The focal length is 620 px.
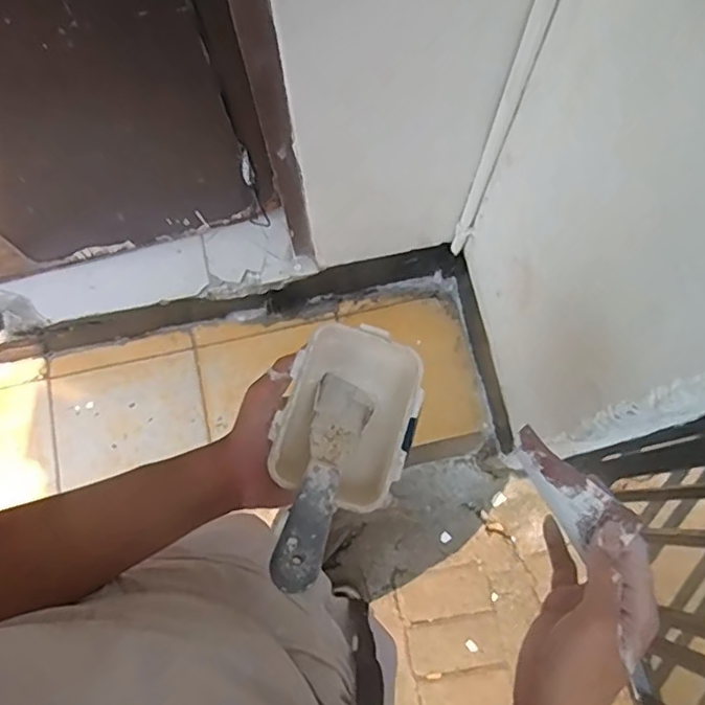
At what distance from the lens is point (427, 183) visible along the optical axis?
928mm

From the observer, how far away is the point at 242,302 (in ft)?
4.03

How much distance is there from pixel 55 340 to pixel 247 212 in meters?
0.45

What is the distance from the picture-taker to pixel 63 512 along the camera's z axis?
1.485 feet

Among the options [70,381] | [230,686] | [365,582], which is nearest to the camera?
[230,686]

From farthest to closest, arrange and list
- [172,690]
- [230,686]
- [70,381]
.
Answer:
[70,381] > [230,686] > [172,690]

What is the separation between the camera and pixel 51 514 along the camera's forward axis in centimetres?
44.9

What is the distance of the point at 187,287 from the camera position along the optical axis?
117.6 cm

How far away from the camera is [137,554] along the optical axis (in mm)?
476

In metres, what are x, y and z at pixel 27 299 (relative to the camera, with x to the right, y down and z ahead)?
(-0.593, -0.096, 1.135)

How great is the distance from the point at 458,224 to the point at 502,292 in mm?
163

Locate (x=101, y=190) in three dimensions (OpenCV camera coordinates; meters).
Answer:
(-0.381, -0.246, 0.946)

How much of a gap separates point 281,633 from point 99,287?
873 mm

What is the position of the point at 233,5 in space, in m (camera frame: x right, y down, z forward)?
(-0.110, -0.322, 0.577)

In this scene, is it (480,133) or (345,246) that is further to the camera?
(345,246)

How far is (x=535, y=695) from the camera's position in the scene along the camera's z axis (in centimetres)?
38.8

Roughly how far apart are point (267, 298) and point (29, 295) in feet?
1.41

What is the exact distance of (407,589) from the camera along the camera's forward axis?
4.582 ft

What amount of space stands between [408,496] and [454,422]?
273 mm

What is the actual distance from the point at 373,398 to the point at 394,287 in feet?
2.54

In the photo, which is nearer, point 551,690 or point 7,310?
point 551,690

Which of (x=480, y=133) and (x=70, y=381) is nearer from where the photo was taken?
(x=480, y=133)

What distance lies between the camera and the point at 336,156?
85.0 centimetres
